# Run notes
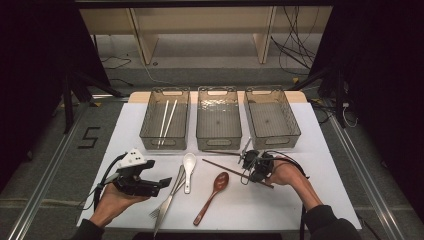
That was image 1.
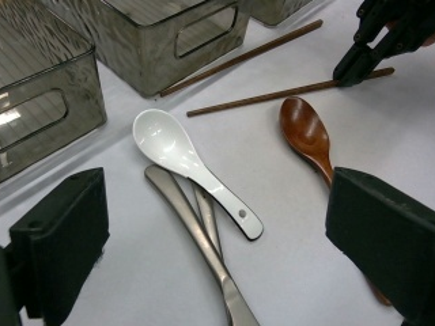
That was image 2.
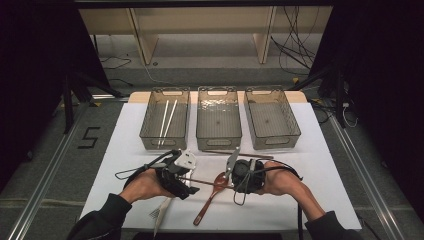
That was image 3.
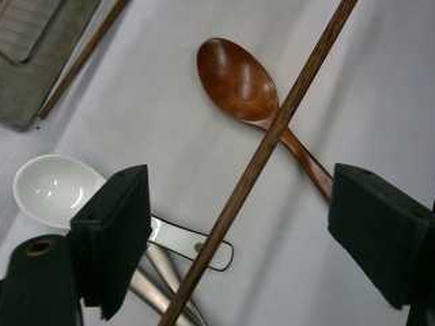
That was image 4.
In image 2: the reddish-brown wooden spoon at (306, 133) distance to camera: 0.265 m.
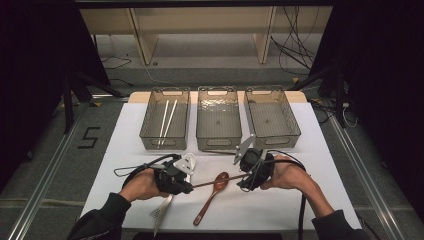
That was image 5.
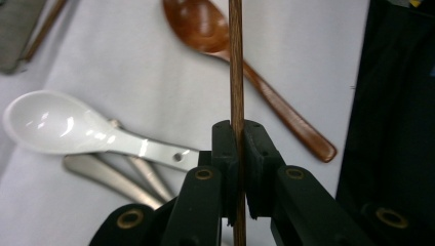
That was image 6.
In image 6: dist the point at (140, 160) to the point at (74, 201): 0.055 m.
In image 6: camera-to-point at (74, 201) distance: 0.160 m.
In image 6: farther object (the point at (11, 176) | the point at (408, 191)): The point at (408, 191).
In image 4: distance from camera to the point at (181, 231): 0.170 m.
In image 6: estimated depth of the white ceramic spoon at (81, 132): 0.158 m.
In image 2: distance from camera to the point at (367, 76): 0.346 m.
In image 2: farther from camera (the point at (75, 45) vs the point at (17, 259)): The point at (75, 45).
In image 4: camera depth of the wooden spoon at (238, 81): 0.187 m.
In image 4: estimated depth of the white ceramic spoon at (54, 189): 0.179 m.
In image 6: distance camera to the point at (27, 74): 0.174 m.
